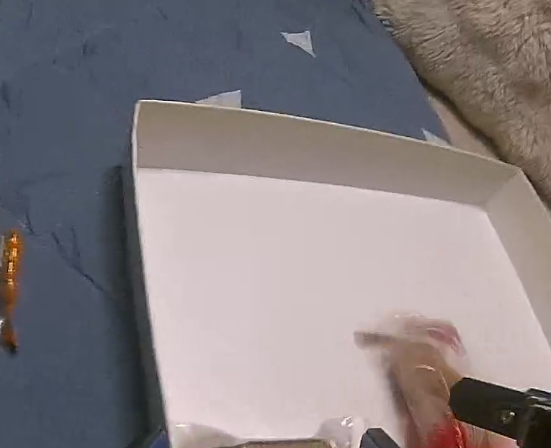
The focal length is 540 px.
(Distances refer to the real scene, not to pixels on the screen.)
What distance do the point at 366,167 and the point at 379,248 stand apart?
0.061 m

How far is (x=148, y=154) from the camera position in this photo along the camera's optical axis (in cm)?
31.9

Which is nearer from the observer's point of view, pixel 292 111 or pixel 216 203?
pixel 216 203

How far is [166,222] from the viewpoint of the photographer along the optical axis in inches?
12.15

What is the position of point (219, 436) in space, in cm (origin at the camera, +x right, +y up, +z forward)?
(-2.6, -9.9, 23.7)

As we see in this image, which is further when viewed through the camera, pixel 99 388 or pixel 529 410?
pixel 99 388

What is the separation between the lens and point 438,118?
20.02 inches

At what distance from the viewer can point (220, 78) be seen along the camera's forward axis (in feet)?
1.326

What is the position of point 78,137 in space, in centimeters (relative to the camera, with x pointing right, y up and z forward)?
(-12.0, 5.6, 31.6)

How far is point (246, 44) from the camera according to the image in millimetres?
443

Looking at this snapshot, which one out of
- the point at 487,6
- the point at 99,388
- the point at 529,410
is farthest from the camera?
the point at 487,6

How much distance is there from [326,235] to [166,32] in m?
0.212

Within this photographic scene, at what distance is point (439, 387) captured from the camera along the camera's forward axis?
0.277 metres

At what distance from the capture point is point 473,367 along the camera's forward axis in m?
0.331

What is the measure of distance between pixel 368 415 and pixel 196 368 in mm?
97

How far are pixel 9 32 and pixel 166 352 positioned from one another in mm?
264

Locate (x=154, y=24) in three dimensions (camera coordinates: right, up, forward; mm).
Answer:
(-96, 165, 412)

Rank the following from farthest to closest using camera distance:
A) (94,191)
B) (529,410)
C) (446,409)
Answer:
(94,191)
(446,409)
(529,410)

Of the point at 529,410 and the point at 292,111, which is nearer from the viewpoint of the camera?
the point at 529,410

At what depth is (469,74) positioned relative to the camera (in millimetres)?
535

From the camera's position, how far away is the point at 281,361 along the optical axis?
0.911ft

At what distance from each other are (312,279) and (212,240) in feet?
0.211

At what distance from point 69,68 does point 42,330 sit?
0.196 metres
